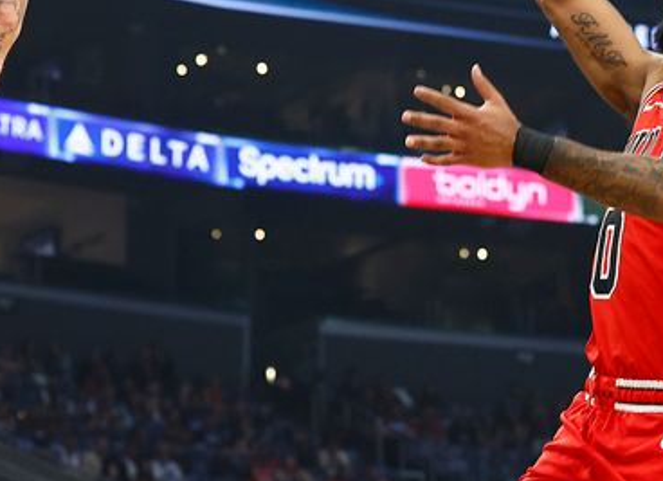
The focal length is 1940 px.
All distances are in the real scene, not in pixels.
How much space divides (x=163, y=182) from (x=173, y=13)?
3.16 metres

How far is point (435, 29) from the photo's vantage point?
1455 inches

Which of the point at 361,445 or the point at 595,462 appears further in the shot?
the point at 361,445

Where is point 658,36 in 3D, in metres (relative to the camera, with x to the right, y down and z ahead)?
(0.86, -0.54, 5.08)

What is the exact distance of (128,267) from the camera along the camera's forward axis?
123 feet

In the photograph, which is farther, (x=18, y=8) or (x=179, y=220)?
(x=179, y=220)

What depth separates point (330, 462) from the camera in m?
30.1

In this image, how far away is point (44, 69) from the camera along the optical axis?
117 feet

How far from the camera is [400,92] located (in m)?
39.5

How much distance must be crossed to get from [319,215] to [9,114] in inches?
336

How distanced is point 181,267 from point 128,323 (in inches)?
107

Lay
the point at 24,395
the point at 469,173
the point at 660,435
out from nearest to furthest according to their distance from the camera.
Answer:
the point at 660,435 < the point at 24,395 < the point at 469,173

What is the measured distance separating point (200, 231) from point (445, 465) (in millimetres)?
8719

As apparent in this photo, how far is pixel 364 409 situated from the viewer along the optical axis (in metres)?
33.2

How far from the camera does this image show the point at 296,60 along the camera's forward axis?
3926cm

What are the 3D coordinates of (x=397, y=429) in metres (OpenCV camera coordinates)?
(1.11, 3.17, 32.74)

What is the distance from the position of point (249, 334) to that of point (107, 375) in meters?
7.51

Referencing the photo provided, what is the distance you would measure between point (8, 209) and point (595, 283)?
32299mm

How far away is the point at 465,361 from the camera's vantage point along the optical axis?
38364mm

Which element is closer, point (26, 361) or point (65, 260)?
point (26, 361)

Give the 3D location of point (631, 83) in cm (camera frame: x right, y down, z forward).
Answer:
(84, -44, 537)

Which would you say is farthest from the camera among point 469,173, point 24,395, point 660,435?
point 469,173

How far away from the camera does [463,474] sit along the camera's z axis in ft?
104
